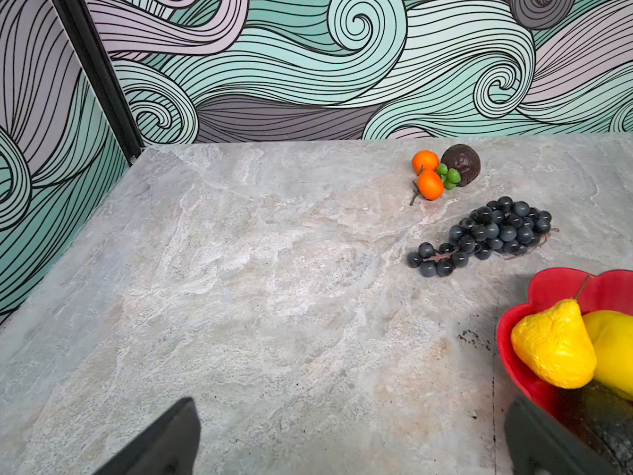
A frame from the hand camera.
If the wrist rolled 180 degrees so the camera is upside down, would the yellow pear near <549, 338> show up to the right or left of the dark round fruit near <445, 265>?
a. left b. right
a. left
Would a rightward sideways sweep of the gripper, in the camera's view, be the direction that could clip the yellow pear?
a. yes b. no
a. yes
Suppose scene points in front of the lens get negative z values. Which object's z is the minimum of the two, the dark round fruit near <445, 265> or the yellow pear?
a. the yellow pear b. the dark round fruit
b. the dark round fruit
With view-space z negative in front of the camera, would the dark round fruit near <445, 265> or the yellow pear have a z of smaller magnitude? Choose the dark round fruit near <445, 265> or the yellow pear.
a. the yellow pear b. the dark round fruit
a. the yellow pear
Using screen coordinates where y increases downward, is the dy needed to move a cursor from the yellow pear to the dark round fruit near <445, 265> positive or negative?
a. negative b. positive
a. negative
